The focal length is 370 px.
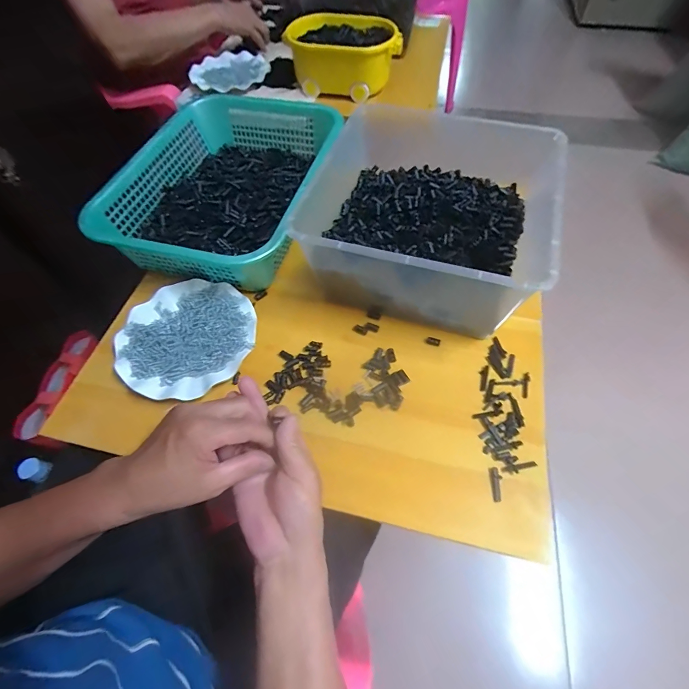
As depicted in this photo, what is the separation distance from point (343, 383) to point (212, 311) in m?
0.210

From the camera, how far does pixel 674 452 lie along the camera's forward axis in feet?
3.865

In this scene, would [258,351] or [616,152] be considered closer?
[258,351]

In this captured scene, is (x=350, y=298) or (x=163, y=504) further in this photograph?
(x=350, y=298)

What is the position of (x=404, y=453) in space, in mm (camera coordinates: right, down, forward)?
(69, 125, 428)

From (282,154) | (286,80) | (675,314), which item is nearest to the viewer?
(282,154)

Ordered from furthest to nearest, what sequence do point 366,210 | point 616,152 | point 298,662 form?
point 616,152, point 366,210, point 298,662

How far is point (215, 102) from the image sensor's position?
25.66 inches

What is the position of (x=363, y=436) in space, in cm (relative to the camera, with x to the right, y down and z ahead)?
(2.2, 10.8, 43.8)

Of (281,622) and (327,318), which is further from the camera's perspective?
(327,318)

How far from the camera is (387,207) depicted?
564 mm

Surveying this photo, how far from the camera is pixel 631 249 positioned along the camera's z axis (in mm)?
1306

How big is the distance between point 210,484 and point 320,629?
0.471ft

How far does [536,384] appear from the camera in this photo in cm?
46.4

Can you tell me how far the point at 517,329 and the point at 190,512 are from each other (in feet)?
1.709

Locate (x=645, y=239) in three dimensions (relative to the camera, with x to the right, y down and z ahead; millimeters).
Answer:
(1036, -362, 1280)

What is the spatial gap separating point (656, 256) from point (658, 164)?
0.476m

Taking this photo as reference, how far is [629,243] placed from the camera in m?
1.312

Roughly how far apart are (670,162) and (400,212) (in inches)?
60.49

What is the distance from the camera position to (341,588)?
1.511 ft

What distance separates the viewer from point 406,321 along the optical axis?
0.518m

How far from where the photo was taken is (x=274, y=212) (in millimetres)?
584

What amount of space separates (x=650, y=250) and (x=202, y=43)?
148.7 cm
